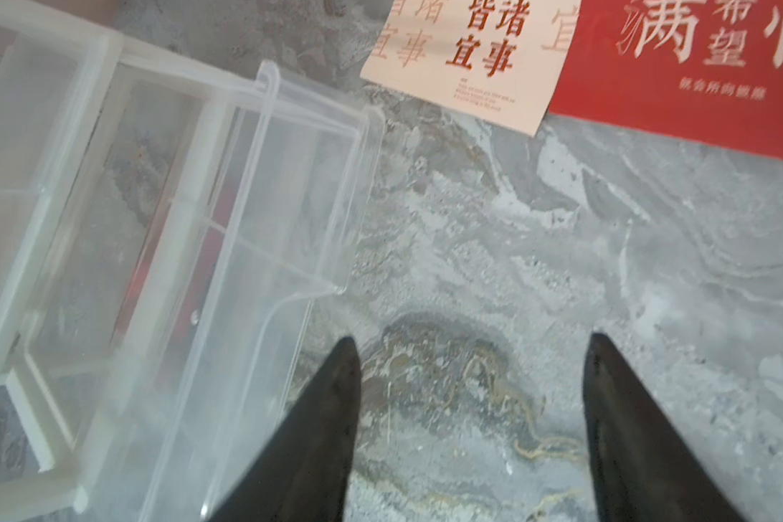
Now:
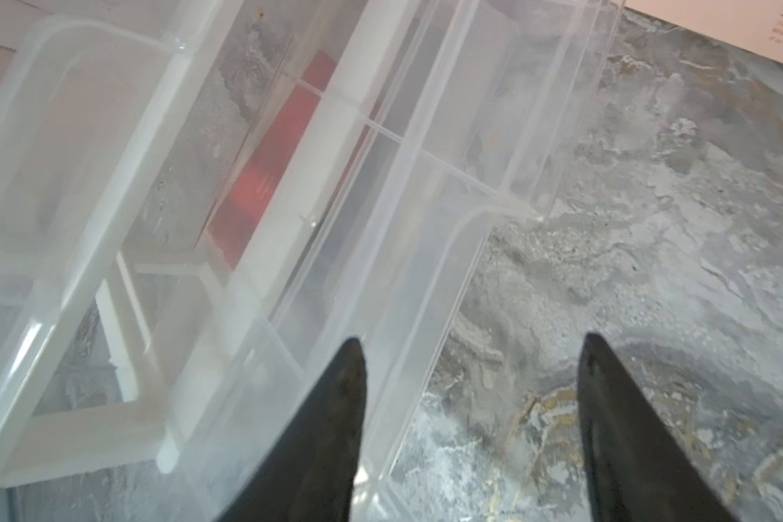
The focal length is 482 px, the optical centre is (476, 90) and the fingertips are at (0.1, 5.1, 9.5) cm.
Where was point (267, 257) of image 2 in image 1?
[144, 324]
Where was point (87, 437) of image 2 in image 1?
[12, 498]
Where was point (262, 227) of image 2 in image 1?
[138, 309]
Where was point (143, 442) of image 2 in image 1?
[60, 493]
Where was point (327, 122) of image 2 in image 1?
[176, 221]
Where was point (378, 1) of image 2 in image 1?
[202, 127]
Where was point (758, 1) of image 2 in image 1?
[450, 72]
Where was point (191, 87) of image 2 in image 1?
[55, 213]
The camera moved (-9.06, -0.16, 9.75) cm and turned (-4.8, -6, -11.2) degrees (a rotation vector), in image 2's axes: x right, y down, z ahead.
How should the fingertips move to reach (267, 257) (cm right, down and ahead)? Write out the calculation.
Same point in image 1: (144, 324)
Lens distortion: small
With the camera's turn undone = (144, 324) rotated by (4.8, 6, 11.2) degrees = (191, 206)
Parallax in x = 191 - 267 = -76 px
Pixels from centre = 191 - 476 = -285 px
Depth = (focal length · move right - pixels from centre · move ahead) / parallax = (482 · (-9.06) - (-285) · 9.75) / (-76) = (-4366.92 - (-2778.75)) / (-76) = -1588.17 / (-76) = 20.9 cm
Right of the camera ≈ -9.1 cm
Down from the camera ≈ 6.7 cm
From the fingertips = (right, down, depth) - fingertips = (-9.1, 6.7, 20.9) - (0.1, 5.1, 9.5) = (-9.2, 1.6, 11.4) cm
Would closing now pinch that exact spot? no
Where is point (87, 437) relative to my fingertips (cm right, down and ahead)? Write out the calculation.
Same point in image 1: (12, 498)
Lens distortion: small, but non-square pixels can throw off triangulation
Estimated depth ≈ 18.6 cm
Right of the camera ≈ -15.0 cm
Down from the camera ≈ 12.6 cm
From the fingertips = (right, down, depth) - fingertips = (-15.0, 12.6, 18.6) - (0.1, 5.1, 9.5) = (-15.1, 7.5, 9.1) cm
Would closing now pinch that exact spot? no
